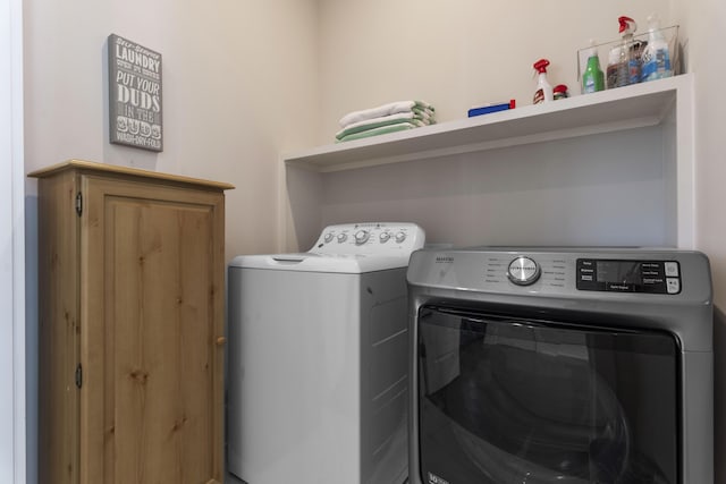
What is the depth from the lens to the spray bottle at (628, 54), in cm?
114.9
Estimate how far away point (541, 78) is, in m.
1.365
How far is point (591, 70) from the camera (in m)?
1.224
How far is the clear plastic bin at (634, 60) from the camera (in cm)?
113.5
